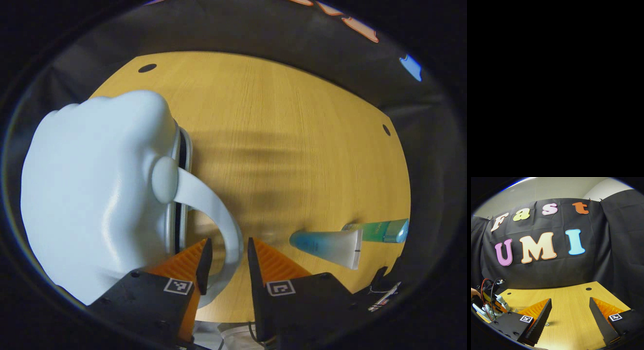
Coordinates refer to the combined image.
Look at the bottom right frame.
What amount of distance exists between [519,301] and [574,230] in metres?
0.956

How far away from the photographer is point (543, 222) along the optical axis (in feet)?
2.523

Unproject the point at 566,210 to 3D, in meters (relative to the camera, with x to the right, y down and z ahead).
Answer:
(0.075, -0.760, 0.750)

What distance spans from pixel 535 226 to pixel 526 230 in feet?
0.369

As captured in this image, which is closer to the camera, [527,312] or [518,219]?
[527,312]

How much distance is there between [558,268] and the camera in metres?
0.749

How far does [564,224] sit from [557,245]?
0.304 meters

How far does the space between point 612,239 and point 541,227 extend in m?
0.848

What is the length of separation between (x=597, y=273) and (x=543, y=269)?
578 millimetres

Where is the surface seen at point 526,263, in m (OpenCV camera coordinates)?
(-0.317, -0.001, 0.745)

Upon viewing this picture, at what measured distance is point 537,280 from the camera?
0.764 meters

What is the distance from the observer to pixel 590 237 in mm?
744

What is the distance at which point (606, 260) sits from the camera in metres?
0.777

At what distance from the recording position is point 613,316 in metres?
0.050

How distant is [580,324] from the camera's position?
25.7 centimetres

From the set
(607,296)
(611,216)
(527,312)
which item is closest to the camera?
(527,312)

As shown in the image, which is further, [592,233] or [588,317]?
[592,233]

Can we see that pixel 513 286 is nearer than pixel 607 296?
No

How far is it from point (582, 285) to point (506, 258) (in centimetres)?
87.9

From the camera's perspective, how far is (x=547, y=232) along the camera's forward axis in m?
0.761

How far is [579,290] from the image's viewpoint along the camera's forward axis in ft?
2.114

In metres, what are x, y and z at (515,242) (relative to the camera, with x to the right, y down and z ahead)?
(-0.468, -0.253, 0.737)

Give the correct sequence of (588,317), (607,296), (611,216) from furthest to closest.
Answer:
(611,216), (607,296), (588,317)
